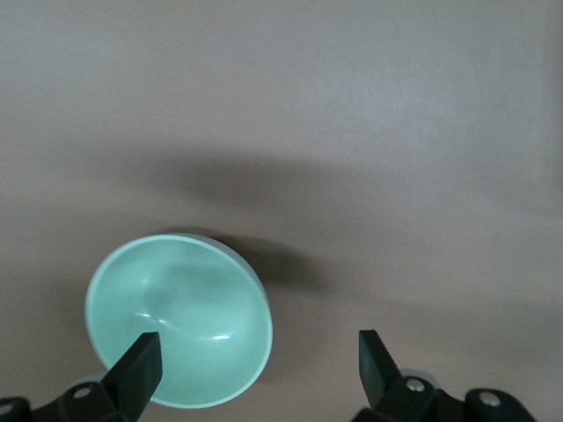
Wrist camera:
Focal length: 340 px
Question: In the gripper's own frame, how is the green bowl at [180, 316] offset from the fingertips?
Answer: left: 7.6 centimetres / down: 4.3 centimetres / forward: 12.1 centimetres

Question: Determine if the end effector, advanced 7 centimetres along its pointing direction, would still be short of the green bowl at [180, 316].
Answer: yes

